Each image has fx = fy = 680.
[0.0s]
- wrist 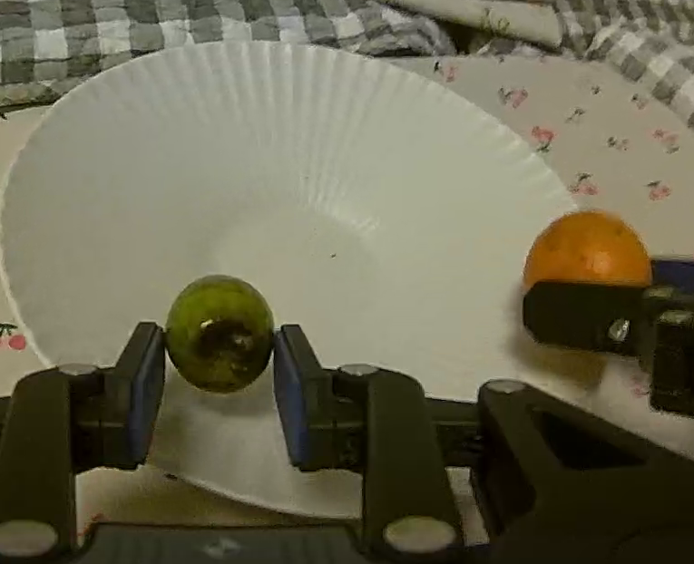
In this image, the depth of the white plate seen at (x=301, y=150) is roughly 28cm.
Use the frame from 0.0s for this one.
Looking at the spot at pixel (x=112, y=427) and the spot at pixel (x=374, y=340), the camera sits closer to the spot at pixel (x=112, y=427).
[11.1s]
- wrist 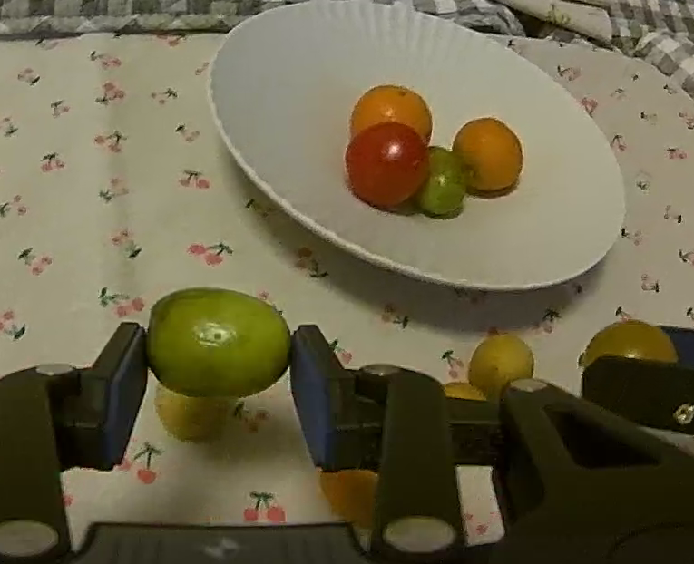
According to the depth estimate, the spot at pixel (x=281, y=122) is 32cm from the camera.
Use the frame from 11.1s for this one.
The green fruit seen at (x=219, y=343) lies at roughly 15cm from the camera.
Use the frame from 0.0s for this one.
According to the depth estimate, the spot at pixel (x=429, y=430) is 9cm from the camera.
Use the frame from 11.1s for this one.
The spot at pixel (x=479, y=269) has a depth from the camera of 28cm.
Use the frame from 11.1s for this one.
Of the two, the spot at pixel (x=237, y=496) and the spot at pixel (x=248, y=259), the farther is the spot at pixel (x=248, y=259).
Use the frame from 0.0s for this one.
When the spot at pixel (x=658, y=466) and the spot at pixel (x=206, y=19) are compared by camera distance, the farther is the spot at pixel (x=206, y=19).
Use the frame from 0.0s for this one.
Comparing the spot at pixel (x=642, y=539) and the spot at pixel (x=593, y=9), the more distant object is the spot at pixel (x=593, y=9).
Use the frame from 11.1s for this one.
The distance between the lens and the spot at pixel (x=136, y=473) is 21cm.
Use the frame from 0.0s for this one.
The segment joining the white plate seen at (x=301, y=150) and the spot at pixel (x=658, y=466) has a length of 23cm.
